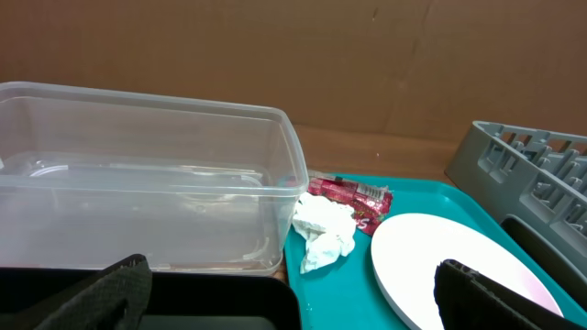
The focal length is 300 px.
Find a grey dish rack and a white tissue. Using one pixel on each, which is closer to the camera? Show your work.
Grey dish rack: at (518, 165), depth: about 41.4 cm
White tissue: at (325, 224), depth: about 31.8 cm
Comparison: 31.8 < 41.4
Closer to the camera: white tissue
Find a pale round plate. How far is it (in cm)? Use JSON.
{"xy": [418, 239], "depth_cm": 36.3}
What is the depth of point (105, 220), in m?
0.234
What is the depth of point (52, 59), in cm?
51.0
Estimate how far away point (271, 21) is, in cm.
51.7
